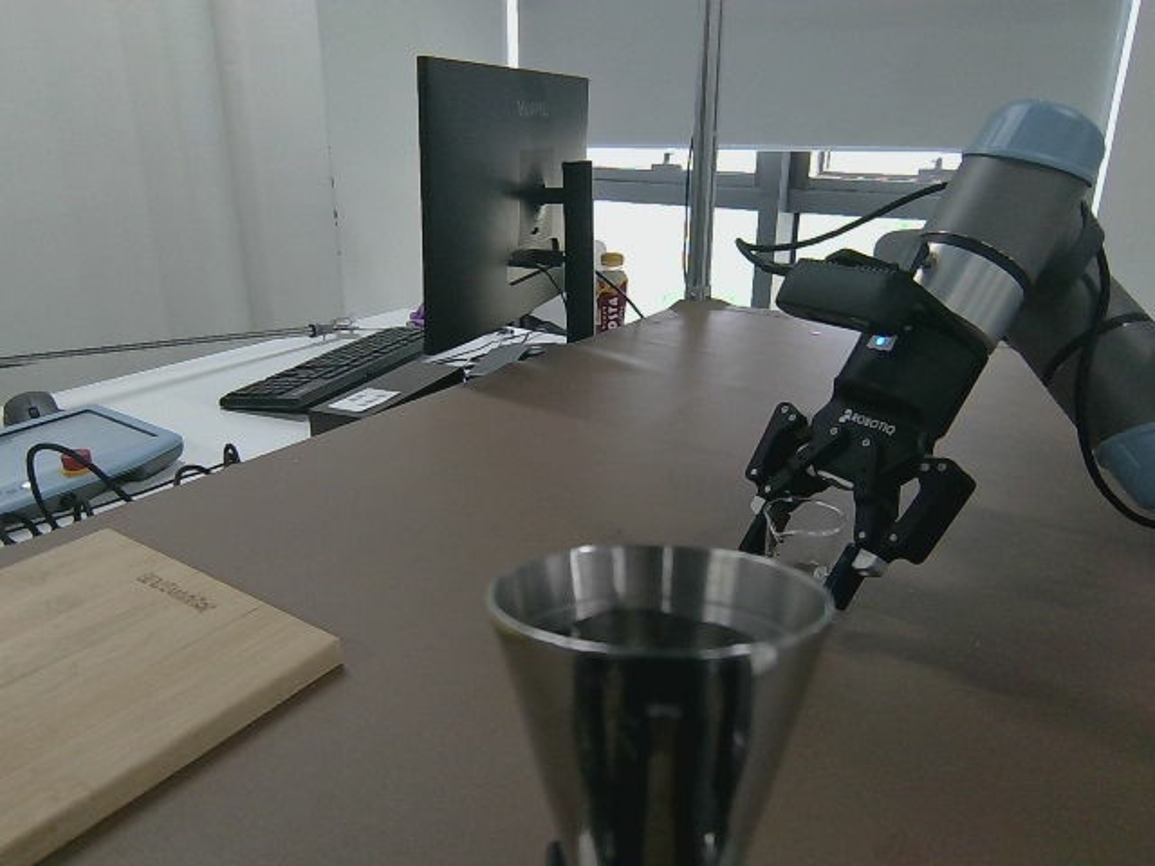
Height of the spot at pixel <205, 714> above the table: 0.7 in.
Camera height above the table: 11.2 in.
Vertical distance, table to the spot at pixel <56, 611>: 0.7 in.
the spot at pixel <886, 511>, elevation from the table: 2.9 in.
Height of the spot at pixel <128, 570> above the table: 0.7 in.
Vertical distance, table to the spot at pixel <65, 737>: 0.7 in.
